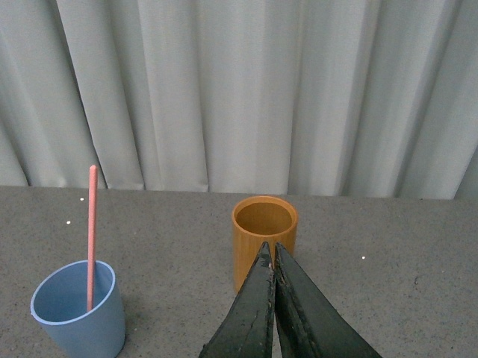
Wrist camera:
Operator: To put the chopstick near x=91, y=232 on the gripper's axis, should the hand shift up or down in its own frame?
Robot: Down.
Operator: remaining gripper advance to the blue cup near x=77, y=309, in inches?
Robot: Approximately 5.5 inches.
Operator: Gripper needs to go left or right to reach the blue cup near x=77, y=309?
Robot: Left.
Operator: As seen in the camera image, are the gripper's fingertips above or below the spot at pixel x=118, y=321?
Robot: Above.
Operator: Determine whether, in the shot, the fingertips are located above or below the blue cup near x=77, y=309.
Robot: Above.
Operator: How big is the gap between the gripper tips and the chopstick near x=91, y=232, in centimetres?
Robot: Approximately 23.3 centimetres.
